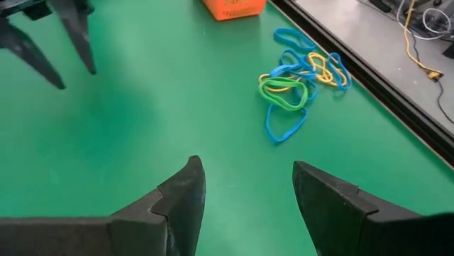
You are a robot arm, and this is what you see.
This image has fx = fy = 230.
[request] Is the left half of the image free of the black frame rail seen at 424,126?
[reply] yes
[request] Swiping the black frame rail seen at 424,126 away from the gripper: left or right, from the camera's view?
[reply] right
